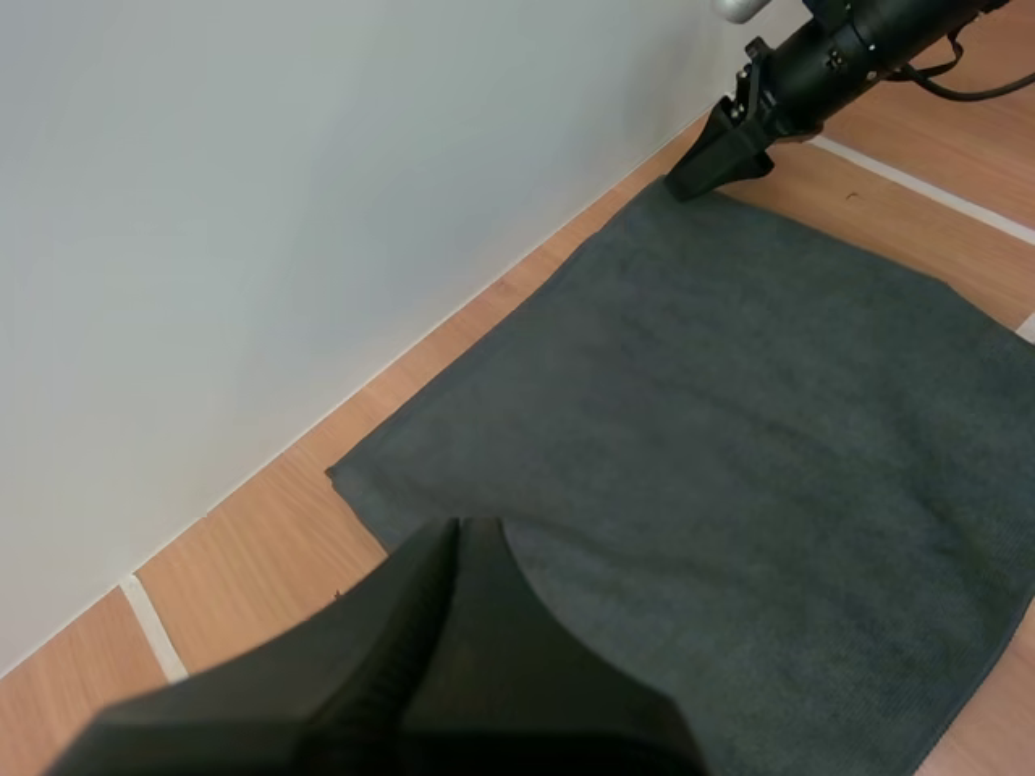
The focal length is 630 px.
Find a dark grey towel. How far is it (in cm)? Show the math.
Location: (746, 437)
Edge pixels: (515, 312), (1001, 647)
Size in the image = √((1001 - 515)² + (647 - 312)²) = 590 px
Actual size ≈ 35.2 cm
Depth = focal length · actual size / size in the image = 630 · 35.2 / 590 = 37.6 cm
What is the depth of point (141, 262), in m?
0.303
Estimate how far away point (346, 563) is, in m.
0.405
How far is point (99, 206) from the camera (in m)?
0.275
